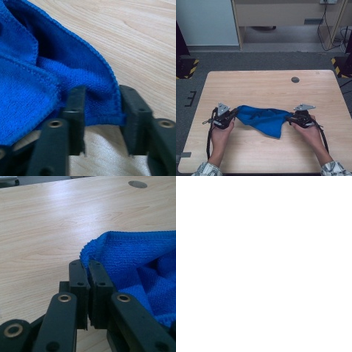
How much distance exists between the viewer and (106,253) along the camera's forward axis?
138 mm

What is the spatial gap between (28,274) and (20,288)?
0.070 feet

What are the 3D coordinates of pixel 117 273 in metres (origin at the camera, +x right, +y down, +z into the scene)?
(0.026, 0.009, 0.148)

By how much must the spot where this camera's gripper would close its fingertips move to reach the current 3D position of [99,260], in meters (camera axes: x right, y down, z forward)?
(0.014, -0.010, 0.021)

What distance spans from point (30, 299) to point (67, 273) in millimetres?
56

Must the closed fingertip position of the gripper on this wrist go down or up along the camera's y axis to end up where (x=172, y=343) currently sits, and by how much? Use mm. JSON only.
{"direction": "down", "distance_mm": 16}

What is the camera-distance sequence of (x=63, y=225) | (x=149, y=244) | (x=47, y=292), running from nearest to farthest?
(x=149, y=244) < (x=47, y=292) < (x=63, y=225)

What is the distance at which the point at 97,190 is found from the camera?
1.246 ft

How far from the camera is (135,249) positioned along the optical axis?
140mm

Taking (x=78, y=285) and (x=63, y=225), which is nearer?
(x=78, y=285)

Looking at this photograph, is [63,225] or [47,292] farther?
[63,225]

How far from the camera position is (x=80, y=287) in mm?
80

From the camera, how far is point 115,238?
0.136 m

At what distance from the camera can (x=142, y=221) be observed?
0.306 metres

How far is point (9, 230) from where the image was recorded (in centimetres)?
24.0

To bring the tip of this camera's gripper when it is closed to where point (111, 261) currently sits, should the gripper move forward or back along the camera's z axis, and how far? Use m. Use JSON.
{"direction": "forward", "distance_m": 0.027}

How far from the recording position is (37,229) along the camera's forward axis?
0.252 meters

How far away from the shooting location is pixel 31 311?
6.24 inches

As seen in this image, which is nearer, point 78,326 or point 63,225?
point 78,326

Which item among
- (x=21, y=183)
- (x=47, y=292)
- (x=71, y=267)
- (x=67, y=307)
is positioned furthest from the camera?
(x=21, y=183)

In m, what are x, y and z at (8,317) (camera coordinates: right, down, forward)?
(-0.080, 0.053, 0.150)

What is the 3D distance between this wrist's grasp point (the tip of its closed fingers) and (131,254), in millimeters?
52

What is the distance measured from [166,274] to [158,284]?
0.019m

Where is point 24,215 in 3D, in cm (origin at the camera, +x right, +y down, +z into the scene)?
(-11.4, -8.8, 27.4)

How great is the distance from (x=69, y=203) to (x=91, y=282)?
0.270 metres

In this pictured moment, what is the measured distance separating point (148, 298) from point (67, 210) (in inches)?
8.27

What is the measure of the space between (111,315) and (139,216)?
0.282 metres
